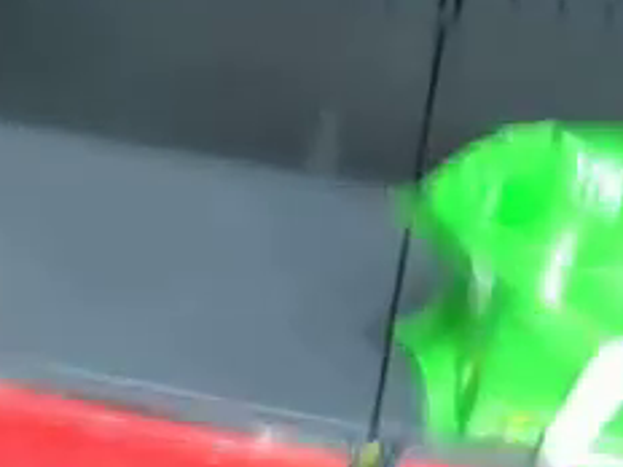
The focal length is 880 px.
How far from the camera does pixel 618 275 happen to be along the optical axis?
0.234 meters

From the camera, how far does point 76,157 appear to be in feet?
1.297

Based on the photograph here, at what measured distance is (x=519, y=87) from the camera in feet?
1.517

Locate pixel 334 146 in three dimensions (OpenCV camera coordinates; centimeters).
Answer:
(1.0, -3.9, 41.3)

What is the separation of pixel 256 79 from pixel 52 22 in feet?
0.377

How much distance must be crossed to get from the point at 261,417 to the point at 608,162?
141mm

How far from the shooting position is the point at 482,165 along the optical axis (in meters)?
0.256

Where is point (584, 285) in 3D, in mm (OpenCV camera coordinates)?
(71, 14, 236)

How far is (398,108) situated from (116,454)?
0.713 ft

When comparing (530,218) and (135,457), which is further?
(135,457)

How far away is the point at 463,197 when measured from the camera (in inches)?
9.93

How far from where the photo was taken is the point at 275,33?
1.544ft

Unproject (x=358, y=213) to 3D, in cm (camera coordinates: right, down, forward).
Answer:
(2.0, -0.8, 38.5)

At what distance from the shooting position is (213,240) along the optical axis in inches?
14.41

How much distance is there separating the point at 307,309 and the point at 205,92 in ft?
0.465

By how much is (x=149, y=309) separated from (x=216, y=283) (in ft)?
0.096

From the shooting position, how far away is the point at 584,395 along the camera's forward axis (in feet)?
0.871

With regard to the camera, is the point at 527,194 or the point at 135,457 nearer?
the point at 527,194

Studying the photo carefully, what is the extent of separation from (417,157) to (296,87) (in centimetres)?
7.1

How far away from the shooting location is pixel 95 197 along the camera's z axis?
14.91 inches
